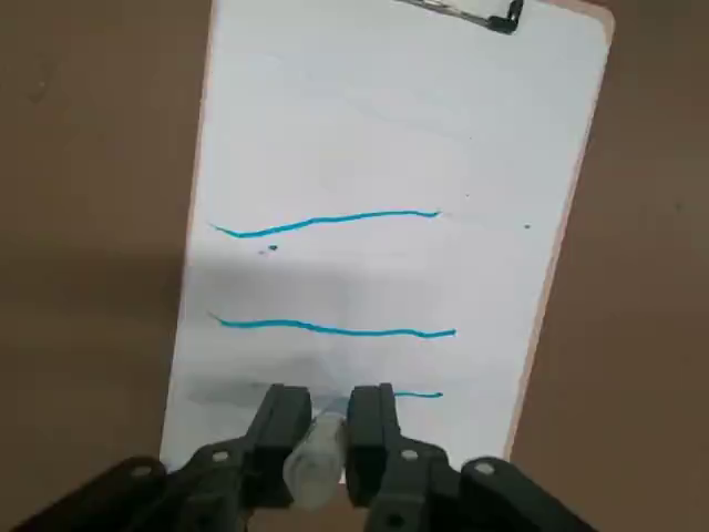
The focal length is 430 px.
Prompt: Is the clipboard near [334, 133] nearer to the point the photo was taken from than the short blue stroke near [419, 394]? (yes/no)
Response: yes

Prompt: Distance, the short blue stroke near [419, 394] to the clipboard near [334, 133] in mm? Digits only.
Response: 165

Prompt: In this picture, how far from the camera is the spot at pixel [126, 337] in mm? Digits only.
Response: 230

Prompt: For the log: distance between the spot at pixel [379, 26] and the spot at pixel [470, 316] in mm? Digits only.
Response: 173

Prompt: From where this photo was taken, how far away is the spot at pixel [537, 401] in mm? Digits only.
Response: 290

